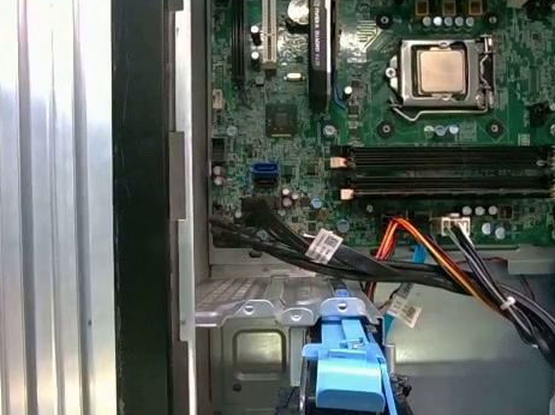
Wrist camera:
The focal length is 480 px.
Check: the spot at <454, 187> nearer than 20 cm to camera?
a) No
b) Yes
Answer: a)
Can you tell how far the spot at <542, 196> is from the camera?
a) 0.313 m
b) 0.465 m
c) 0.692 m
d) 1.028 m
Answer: a)
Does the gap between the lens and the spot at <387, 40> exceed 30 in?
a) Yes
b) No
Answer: b)
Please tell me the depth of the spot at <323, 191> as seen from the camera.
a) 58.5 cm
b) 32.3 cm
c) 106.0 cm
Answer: b)
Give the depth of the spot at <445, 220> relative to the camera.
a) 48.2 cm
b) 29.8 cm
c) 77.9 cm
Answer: b)
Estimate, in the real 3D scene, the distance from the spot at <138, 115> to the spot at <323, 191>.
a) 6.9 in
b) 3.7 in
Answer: a)
